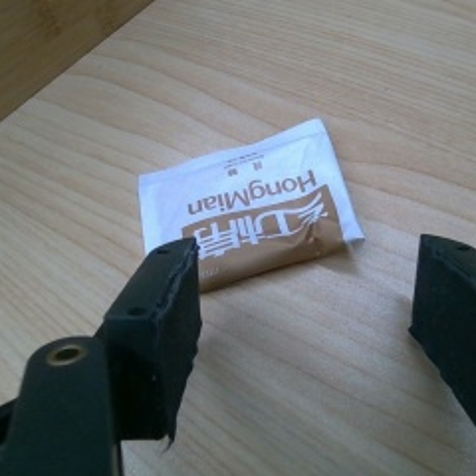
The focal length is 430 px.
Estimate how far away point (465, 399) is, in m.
0.074
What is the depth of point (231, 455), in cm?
9.6
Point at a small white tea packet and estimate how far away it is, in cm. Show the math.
Pixel: (254, 199)
Opposite edges: (145, 244), (341, 180)
Size in the image = sqrt((341 - 145)^2 + (244 - 180)^2) = 206 px
True size ≈ 5.9 cm
Distance from the camera = focal length * true size / size in the image = 430 * 5.9 / 206 = 12.3 cm
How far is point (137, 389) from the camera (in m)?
0.067
